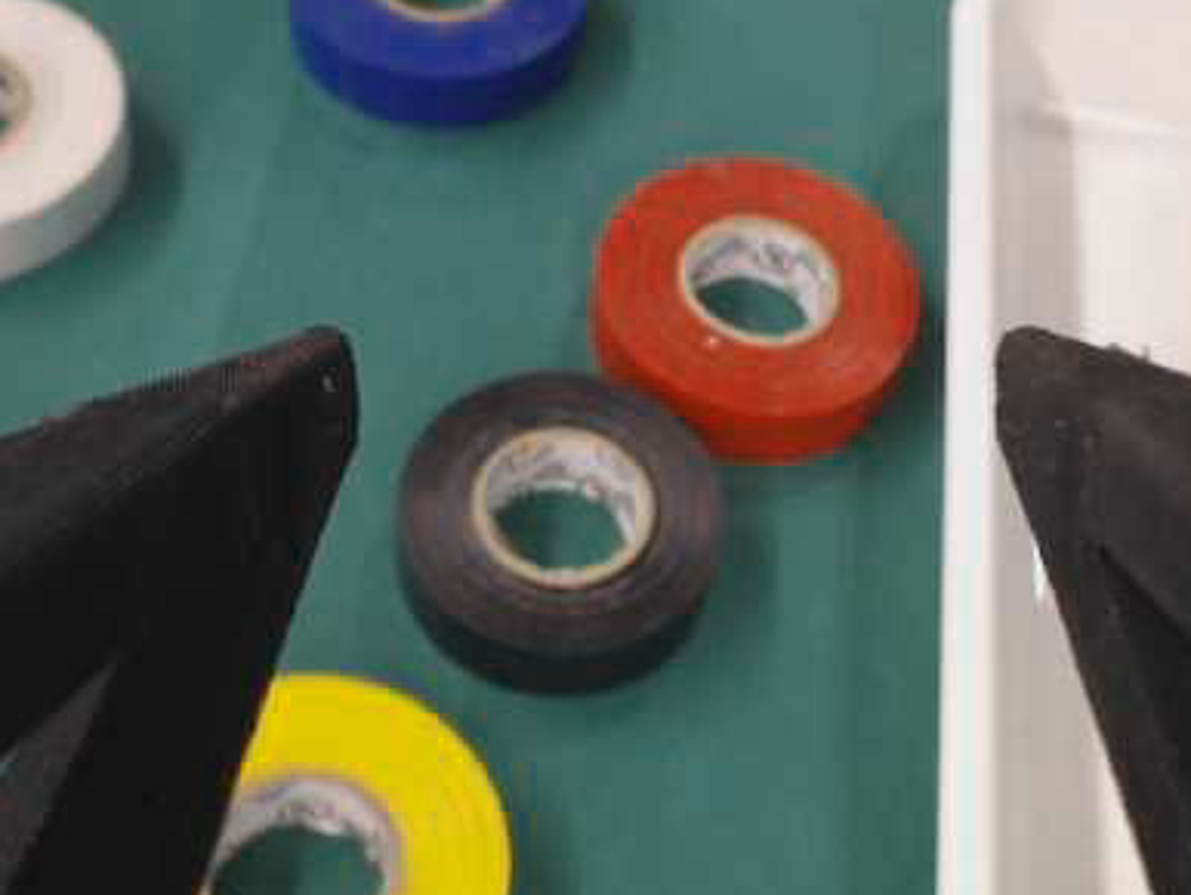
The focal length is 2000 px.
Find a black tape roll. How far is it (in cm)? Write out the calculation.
Pixel: (532, 624)
Edge pixels: (399, 532), (717, 532)
Span in the image = 717 - 399 = 318 px
True span ≈ 6.2 cm
Depth = focal length · true span / span in the image = 2000 · 6.2 / 318 = 39.0 cm
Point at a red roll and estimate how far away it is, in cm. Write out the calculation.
Pixel: (772, 399)
Edge pixels: (623, 201), (885, 398)
Span in the image = √((885 - 623)² + (398 - 201)²) = 328 px
True span ≈ 7.3 cm
Depth = focal length · true span / span in the image = 2000 · 7.3 / 328 = 44.5 cm
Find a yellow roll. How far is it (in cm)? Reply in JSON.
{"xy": [347, 754], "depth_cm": 35.6}
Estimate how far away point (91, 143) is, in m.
0.435
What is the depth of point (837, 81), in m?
0.502
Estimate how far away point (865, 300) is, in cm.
43.9
